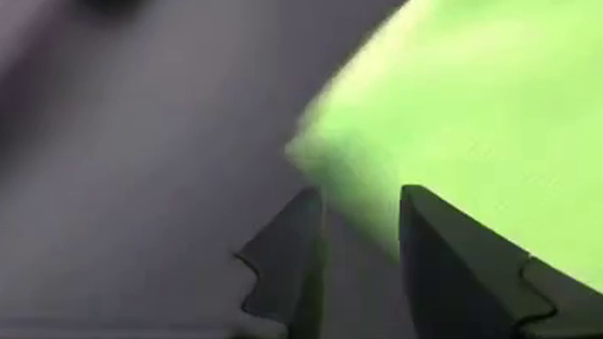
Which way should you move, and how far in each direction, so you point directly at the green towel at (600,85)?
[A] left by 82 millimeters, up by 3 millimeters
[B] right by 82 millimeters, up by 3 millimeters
B
